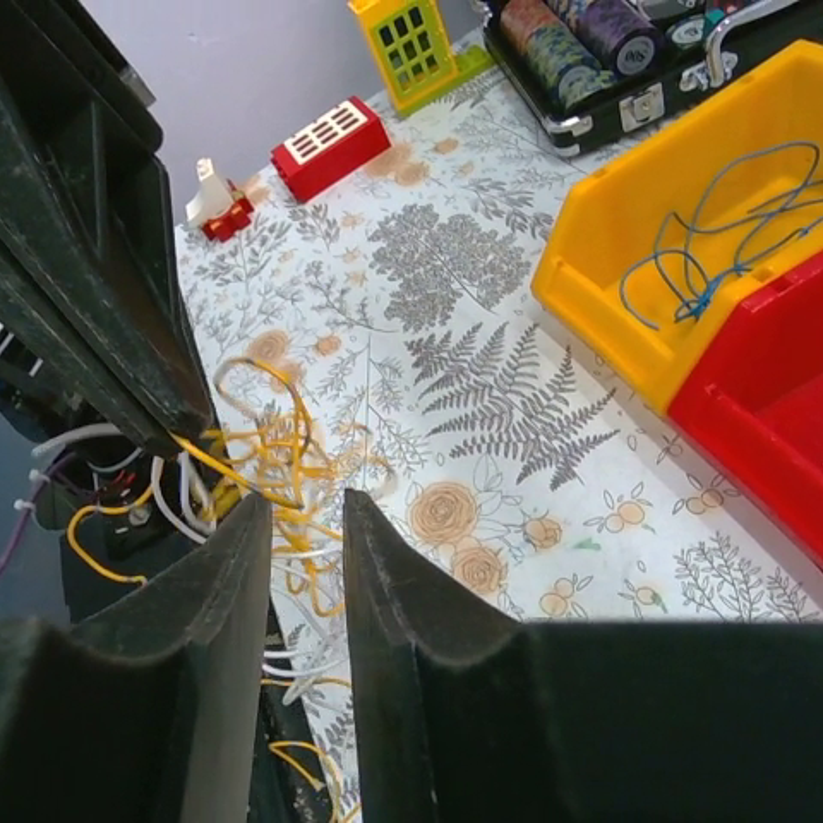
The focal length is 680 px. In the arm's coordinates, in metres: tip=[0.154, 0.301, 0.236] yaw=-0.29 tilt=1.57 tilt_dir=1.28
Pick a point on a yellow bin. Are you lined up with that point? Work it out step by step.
Yellow bin: pixel (801, 95)
Spot straight below the gripper: (524, 744)
Gap right in the image ≈ 0.219 m
Gap up in the image ≈ 0.280 m
Image right, in the arm's axes = (cos(yaw), sin(yaw)) = (cos(-0.29), sin(-0.29)) = (0.958, -0.286)
Image up, in the arm's axes = (-sin(yaw), cos(yaw)) = (0.286, 0.958)
Move = gap right × image right + gap up × image up = 0.219 × (0.958, -0.286) + 0.280 × (0.286, 0.958) = (0.290, 0.206) m
New position = tip + move = (0.154, 0.301) + (0.290, 0.206) = (0.444, 0.507) m
Length of the move = √(0.290² + 0.206²) = 0.356 m
Lined up (within 0.02 m)? 0.356 ≥ 0.02, so no
